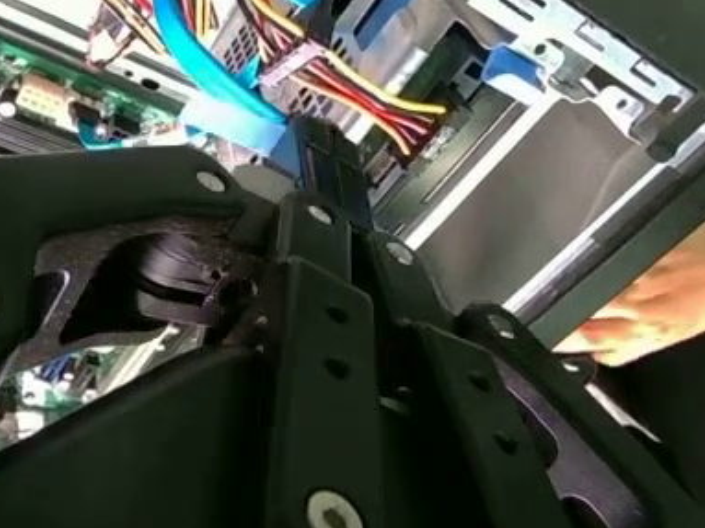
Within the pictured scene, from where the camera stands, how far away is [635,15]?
17.3 cm

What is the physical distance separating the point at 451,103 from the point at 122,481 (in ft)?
0.492

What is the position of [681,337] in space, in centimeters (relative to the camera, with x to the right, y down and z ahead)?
(21.3, 4.7, 50.3)

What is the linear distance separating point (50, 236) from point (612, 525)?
3.27 inches

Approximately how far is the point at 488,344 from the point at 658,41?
0.332 feet

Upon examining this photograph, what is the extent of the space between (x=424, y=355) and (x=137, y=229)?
4.3cm

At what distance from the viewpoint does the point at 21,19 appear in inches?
11.47

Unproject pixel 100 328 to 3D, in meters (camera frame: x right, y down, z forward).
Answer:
(-0.037, 0.009, 0.104)

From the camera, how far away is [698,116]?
0.681ft

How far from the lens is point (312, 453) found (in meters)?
0.072

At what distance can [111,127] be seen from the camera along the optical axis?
12.81 inches

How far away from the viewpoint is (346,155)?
154 mm

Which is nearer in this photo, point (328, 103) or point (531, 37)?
point (531, 37)

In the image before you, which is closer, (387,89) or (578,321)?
(387,89)

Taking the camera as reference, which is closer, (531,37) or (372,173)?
(531,37)

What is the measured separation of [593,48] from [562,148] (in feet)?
0.313

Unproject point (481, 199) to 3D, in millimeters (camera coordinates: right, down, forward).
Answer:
(52, -27, 306)

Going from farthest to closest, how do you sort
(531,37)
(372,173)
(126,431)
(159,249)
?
(372,173) > (531,37) > (159,249) > (126,431)

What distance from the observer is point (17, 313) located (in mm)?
71

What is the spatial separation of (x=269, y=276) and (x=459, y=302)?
0.660ft

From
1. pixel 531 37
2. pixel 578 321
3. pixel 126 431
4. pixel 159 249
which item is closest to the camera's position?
pixel 126 431

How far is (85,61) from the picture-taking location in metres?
0.311

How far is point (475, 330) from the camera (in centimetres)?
12.6
